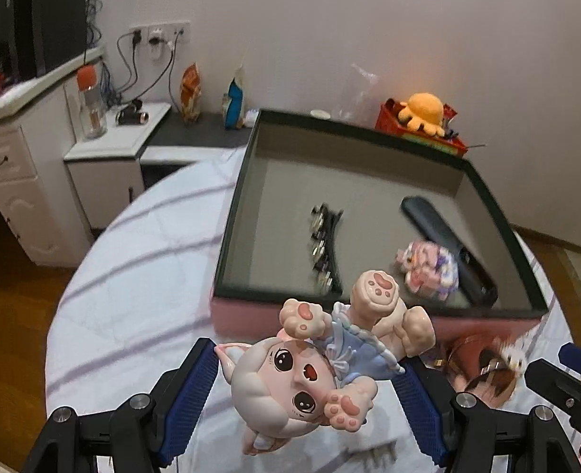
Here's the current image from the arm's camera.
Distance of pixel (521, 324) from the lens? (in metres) 0.189m
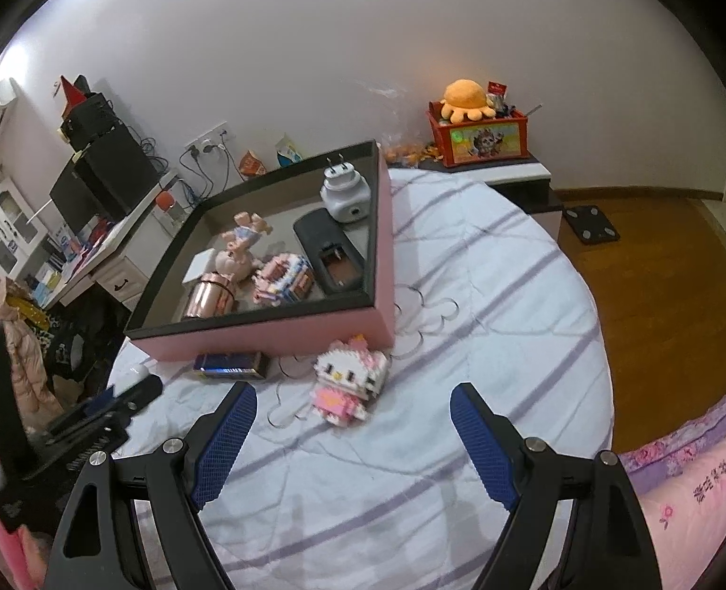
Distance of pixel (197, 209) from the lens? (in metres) 0.377m
